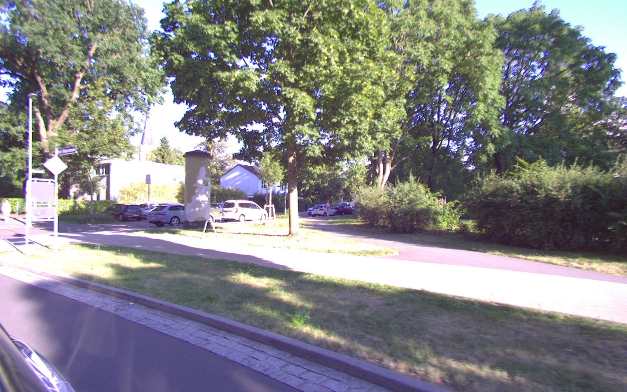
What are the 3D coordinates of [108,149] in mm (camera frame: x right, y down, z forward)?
(-16186, -3537, 27027)

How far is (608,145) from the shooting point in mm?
37056

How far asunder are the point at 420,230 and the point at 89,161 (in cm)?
2581

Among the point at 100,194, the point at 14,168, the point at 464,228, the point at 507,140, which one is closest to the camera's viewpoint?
the point at 464,228

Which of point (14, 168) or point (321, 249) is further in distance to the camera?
point (14, 168)

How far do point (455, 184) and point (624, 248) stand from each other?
80.1 ft

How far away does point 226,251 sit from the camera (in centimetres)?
1033

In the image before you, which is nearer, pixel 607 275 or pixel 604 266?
pixel 607 275

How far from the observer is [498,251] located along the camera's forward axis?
9690 mm

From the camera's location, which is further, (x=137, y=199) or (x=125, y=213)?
(x=137, y=199)

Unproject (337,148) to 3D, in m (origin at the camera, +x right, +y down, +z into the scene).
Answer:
(0.86, -1.67, 12.30)

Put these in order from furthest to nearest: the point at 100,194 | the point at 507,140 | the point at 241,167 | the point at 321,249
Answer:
the point at 241,167 > the point at 100,194 > the point at 507,140 > the point at 321,249

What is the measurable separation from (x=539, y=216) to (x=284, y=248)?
7.53 meters

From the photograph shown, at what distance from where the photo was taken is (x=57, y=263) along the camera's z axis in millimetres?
8842

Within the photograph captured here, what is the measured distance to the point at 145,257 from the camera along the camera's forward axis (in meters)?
9.31

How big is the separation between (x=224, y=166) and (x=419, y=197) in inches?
2528

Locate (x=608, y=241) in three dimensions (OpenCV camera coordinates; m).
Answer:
(7.73, 1.17, 8.93)

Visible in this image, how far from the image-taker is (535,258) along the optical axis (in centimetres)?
873

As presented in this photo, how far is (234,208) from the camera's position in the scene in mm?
27509

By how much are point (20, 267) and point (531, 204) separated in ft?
45.5

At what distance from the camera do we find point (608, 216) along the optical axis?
351 inches

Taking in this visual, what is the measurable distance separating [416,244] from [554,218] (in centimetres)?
404

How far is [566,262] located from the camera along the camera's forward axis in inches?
321
